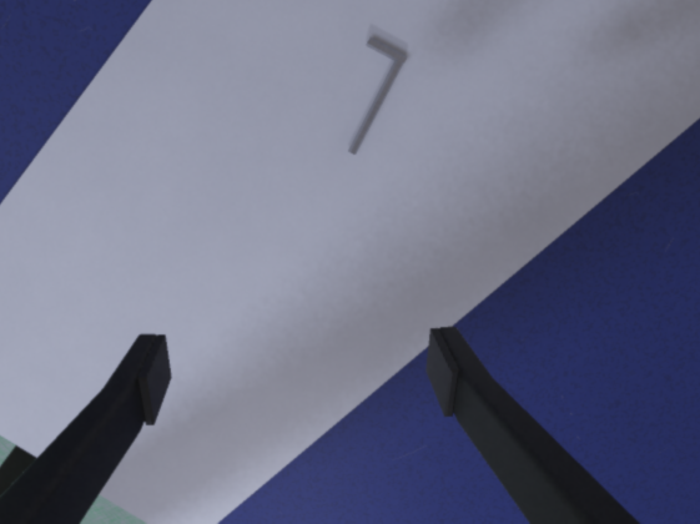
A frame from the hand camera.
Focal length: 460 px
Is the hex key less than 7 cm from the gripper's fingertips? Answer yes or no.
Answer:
no
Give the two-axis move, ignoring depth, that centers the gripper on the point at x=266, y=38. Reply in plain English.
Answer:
1.5 cm left and 8.1 cm up in the gripper's own frame.
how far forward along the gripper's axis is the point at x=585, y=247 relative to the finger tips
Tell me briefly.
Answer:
Around 16.0 cm to go.
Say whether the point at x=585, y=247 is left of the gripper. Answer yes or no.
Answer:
no
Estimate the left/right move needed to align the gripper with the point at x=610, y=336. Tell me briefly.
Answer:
Roughly 21.6 cm right for the point at x=610, y=336.
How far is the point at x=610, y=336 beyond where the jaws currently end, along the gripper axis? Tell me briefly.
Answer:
About 15.7 cm.
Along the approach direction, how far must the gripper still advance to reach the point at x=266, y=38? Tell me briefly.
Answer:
About 16.8 cm.
